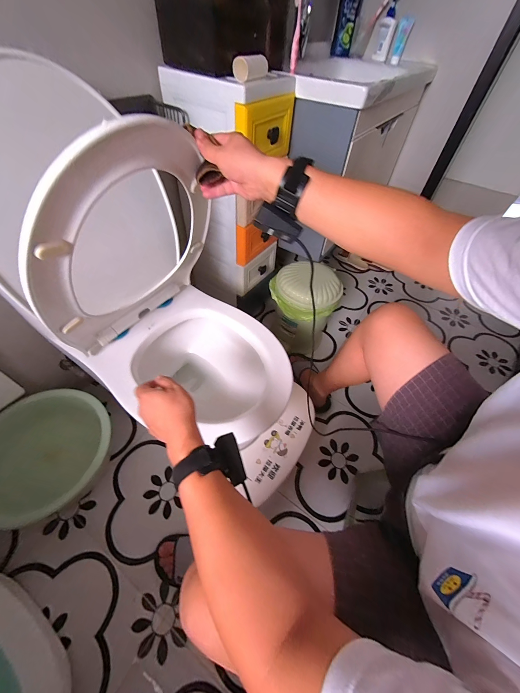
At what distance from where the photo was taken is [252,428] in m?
0.544

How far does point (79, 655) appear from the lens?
0.592 metres

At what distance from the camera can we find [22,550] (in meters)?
0.702

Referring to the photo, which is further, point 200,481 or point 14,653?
point 14,653

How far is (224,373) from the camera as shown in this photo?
779 mm

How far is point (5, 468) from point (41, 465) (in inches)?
2.86

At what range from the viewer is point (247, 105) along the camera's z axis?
0.605m

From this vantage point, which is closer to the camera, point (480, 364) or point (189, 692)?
point (189, 692)

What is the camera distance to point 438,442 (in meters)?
0.467

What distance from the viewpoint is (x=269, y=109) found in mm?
673

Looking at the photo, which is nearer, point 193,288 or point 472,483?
point 472,483

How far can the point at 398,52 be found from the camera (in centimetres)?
110.0

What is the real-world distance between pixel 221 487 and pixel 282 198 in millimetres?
389

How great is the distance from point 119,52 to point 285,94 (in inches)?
17.26

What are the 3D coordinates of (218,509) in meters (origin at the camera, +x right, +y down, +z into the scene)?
(-0.046, 0.180, 0.284)

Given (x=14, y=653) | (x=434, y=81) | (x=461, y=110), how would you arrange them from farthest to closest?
(x=461, y=110)
(x=434, y=81)
(x=14, y=653)

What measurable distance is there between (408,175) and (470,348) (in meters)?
0.982

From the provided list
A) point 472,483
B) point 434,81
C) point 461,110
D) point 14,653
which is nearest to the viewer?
point 472,483

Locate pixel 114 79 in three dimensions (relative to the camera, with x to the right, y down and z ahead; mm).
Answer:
(-404, -741, 713)

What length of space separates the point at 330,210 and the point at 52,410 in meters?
1.033

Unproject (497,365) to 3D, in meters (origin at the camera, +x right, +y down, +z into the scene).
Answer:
(1.034, 0.084, 1.119)

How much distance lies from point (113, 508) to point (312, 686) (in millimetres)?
794

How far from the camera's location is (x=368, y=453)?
883 millimetres
